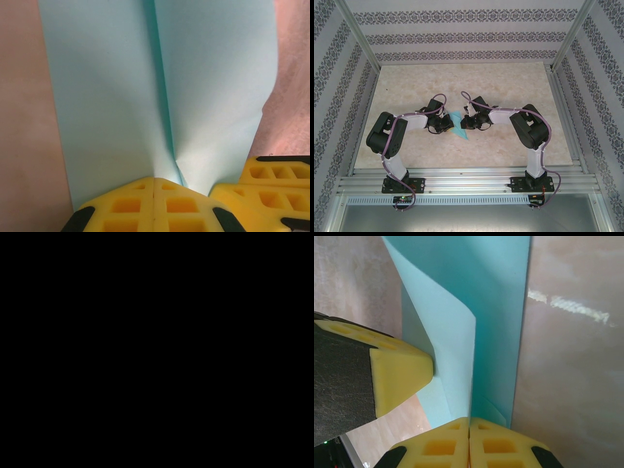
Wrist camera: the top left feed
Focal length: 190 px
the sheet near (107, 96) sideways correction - Left 0.015 metres.
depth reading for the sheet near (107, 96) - 0.060 metres.
